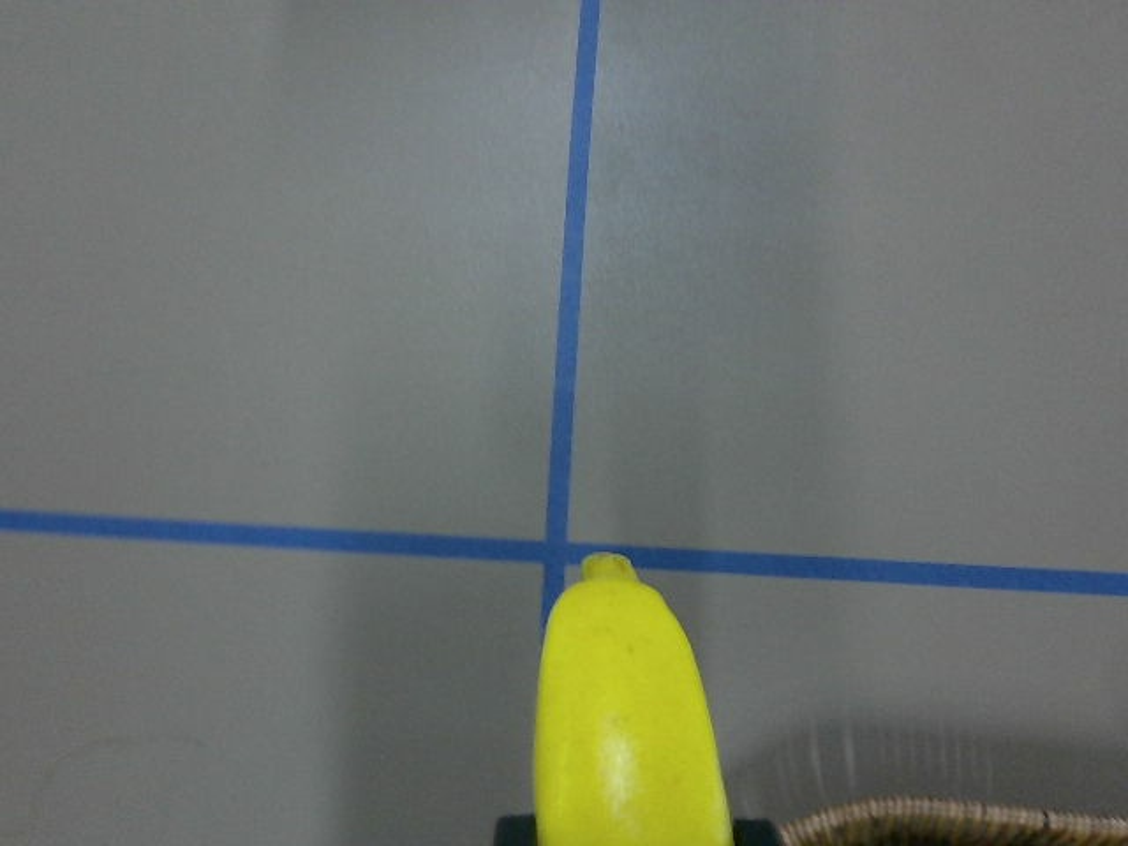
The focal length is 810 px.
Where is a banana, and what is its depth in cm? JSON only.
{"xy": [624, 749], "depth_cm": 13.6}
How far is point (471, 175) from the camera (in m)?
0.398
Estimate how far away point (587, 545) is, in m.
0.363
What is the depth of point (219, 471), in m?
0.377
